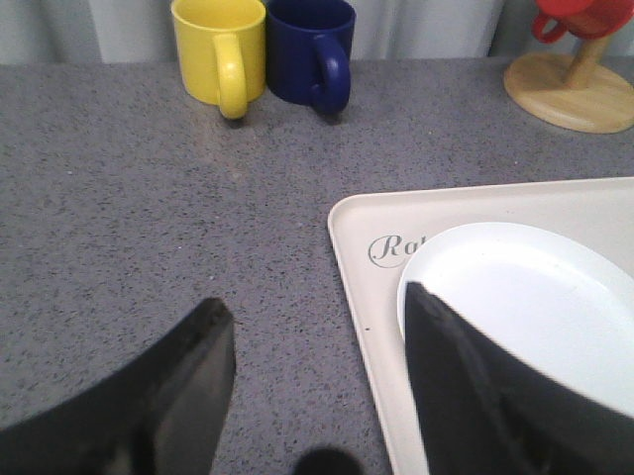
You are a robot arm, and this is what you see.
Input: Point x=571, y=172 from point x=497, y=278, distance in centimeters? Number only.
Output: 17.1
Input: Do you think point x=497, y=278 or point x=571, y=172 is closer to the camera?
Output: point x=497, y=278
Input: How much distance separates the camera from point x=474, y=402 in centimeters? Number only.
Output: 8.3
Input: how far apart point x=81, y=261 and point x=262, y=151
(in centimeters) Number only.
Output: 18.2
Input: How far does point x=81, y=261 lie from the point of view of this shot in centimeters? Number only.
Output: 35.4
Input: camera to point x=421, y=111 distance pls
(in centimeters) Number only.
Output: 52.4
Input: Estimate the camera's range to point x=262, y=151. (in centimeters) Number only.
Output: 45.7
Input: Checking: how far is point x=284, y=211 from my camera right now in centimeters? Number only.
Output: 40.4
